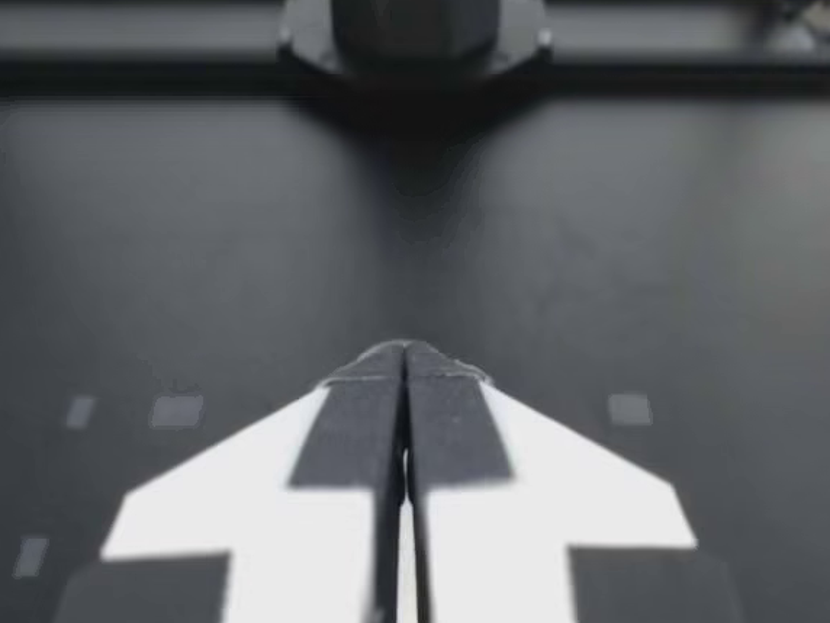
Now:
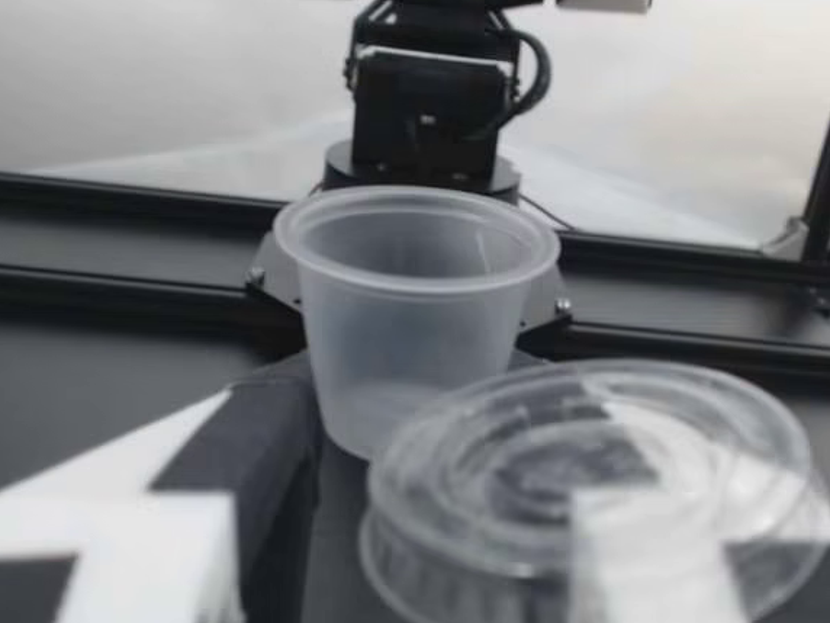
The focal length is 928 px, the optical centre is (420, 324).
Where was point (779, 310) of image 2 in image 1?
[752, 16]
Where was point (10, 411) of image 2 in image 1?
[119, 175]
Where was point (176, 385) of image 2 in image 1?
[238, 141]
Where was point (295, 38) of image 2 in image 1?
out of view
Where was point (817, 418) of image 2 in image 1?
[759, 116]
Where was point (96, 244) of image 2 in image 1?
[147, 23]
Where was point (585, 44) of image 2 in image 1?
out of view
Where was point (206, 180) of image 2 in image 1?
out of view
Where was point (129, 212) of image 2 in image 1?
out of view
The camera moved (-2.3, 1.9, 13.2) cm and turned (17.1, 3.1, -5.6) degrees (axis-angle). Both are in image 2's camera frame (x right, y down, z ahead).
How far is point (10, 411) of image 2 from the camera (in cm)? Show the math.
Same point in image 1: (119, 175)
Lens distortion: small
Corrected for the turn = (119, 175) rotated by (-17.1, -3.1, 5.6) degrees = (67, 422)
Parallax in x = 67 - 10 = 57 px
Pixels from centre = 67 - 420 = -353 px
Depth = (focal length * move right - pixels from centre * move ahead) / parallax = (928 * (-2.3) - (-353) * 13.2) / 57 = (-2134.4 - (-4659.6)) / 57 = 2525.2 / 57 = 44.3 cm
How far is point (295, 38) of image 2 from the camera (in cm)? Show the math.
Same point in image 1: out of view, so can't triangulate
Depth by eye: about 80.5 cm
